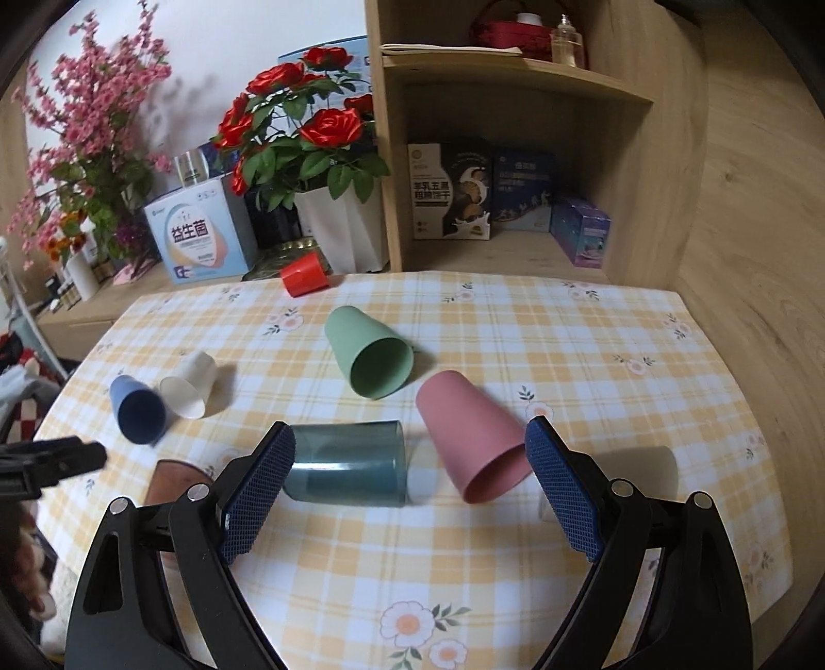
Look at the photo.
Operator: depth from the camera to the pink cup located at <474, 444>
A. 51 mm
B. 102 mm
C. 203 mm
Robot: C. 203 mm
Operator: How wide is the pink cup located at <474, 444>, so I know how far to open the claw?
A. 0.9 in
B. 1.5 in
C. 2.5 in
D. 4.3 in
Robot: C. 2.5 in
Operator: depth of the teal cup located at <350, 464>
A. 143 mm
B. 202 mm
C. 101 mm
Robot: B. 202 mm
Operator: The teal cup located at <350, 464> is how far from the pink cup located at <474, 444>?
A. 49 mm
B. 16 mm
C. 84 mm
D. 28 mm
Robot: C. 84 mm
